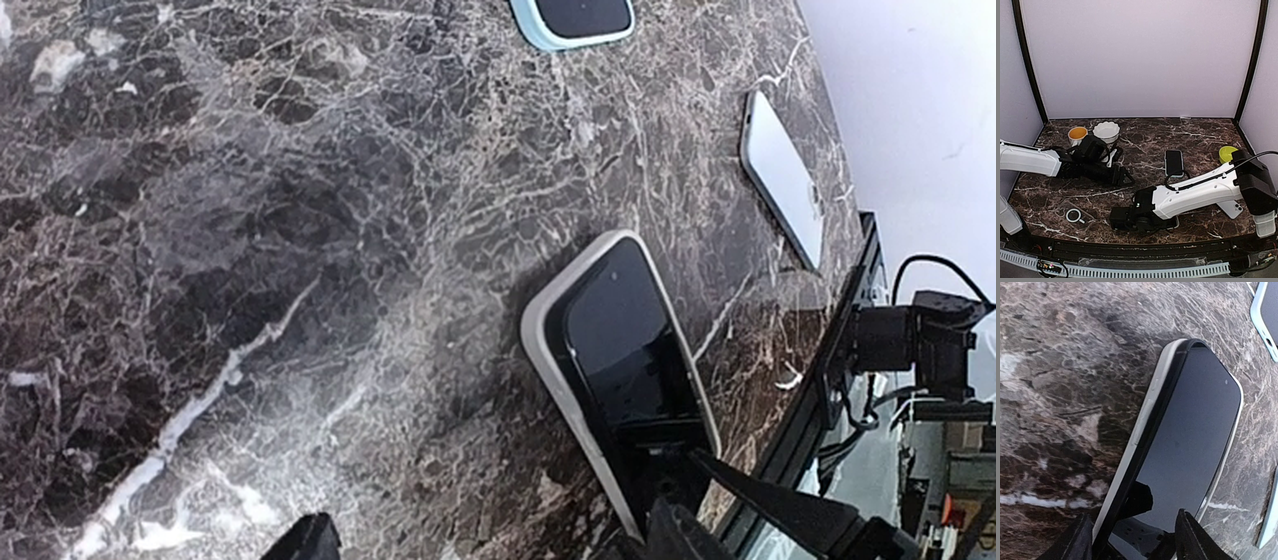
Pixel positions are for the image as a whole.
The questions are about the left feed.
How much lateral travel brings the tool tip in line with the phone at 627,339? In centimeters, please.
5.7 cm right, roughly.
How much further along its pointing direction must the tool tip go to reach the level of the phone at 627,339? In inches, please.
The phone at 627,339: 5.0 in.
